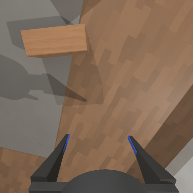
Q1. As seen in the photo, which lies farther from the camera: the spot at (184, 73) or the block located at (56, 41)?
A1. Of the spot at (184, 73) and the block located at (56, 41), the one sitting further away is the spot at (184, 73).

Q2. Who's farther from the camera here, the spot at (51, 6) or the spot at (65, 177)?
A2. Of the spot at (51, 6) and the spot at (65, 177), the one with the larger depth is the spot at (65, 177).

Q3. Camera-to-spot at (104, 8) range? (Unit: meters)
A3. The range from the camera to the spot at (104, 8) is 0.167 metres.

Q4. closer to camera: the spot at (183, 165) or the spot at (154, 4)?
A4. In the depth comparison of the spot at (183, 165) and the spot at (154, 4), the closer one is the spot at (154, 4).

